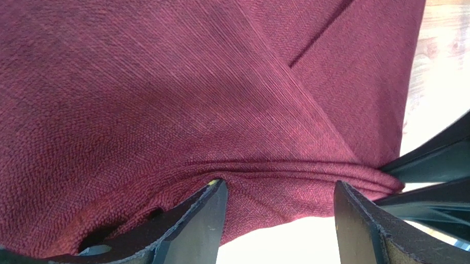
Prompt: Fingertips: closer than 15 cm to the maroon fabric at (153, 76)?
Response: yes

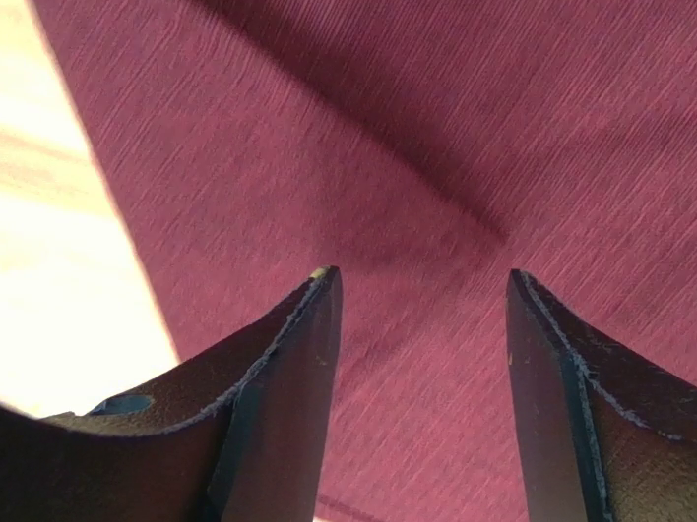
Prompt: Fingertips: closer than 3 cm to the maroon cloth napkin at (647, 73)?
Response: no

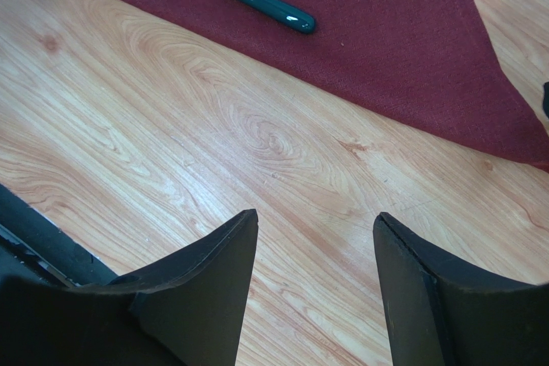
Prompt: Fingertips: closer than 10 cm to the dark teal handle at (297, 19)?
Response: no

